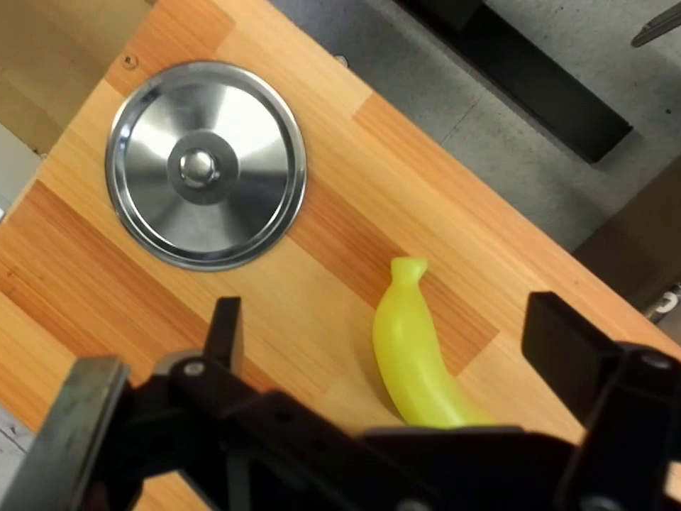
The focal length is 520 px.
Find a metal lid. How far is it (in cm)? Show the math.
Pixel: (203, 155)
Edges: (205, 62), (205, 270)
Size in the image = 270 − 62 = 208 px
Actual size ≈ 10.0 cm
Distance = focal length × actual size ÷ size in the image = 520 × 10.0 ÷ 208 = 25.0 cm
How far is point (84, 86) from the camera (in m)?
0.353
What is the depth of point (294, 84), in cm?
24.7
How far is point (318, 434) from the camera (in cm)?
8.4
